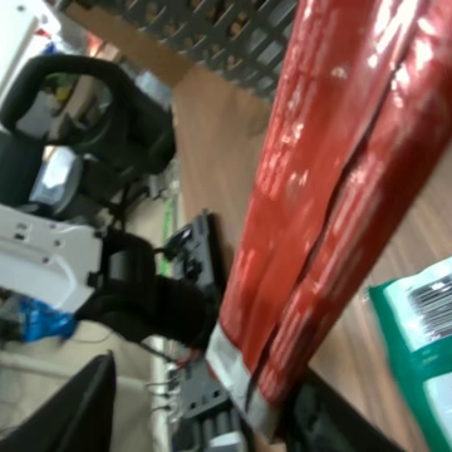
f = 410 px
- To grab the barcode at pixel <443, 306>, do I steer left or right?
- right
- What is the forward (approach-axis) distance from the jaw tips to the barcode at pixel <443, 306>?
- 5.8 inches
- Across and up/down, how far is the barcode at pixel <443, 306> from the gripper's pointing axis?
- right 6.3 inches, down 3.4 inches
